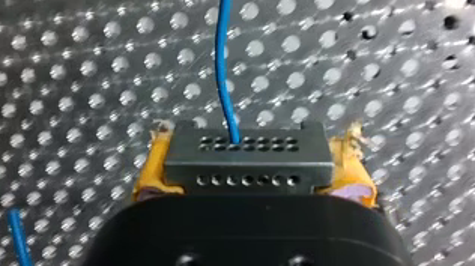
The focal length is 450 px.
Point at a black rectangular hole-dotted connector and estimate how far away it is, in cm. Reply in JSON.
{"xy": [280, 163], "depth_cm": 11.5}
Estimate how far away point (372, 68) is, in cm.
24.1
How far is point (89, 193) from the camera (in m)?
0.292
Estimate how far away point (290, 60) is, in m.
0.247
